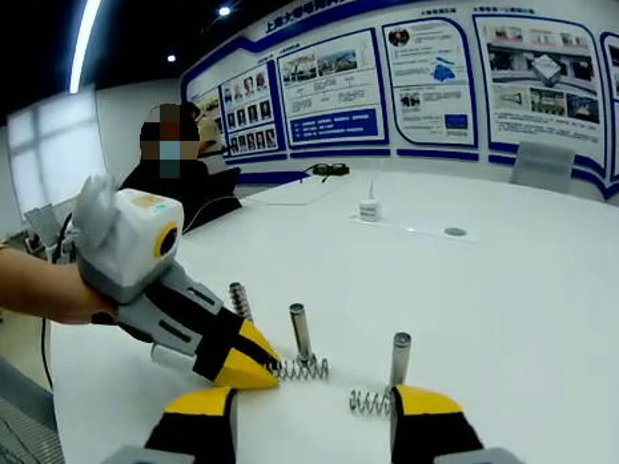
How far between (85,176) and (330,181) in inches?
168.78

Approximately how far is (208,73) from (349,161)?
267.8 cm

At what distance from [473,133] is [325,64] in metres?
1.48

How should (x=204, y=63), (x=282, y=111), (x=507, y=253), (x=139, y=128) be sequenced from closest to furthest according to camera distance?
(x=507, y=253), (x=282, y=111), (x=204, y=63), (x=139, y=128)

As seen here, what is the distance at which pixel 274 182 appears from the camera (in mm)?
3430

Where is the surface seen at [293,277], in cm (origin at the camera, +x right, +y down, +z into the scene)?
(-2.2, 6.1, 37.3)

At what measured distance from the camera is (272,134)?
3.13 m

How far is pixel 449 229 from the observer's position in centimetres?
46.1

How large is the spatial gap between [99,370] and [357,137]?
8.332 feet

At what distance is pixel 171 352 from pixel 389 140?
239.1 centimetres

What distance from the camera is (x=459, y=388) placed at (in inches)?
6.45

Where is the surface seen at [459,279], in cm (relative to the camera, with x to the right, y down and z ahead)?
(18.5, 5.6, 30.5)

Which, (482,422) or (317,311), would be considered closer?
(482,422)

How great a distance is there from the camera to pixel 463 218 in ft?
1.67

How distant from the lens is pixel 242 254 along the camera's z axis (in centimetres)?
47.1

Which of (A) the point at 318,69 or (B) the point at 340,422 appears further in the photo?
(A) the point at 318,69

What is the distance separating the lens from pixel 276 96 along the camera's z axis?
2.87 meters

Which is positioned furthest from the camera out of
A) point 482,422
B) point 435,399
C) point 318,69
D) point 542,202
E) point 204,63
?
point 204,63

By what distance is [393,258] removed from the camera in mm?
384

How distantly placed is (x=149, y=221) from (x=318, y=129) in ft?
9.00

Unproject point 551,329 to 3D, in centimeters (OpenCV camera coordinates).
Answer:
(24.4, 9.0, 18.9)

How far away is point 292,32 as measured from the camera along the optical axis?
7.851 ft

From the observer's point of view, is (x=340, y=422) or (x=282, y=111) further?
(x=282, y=111)
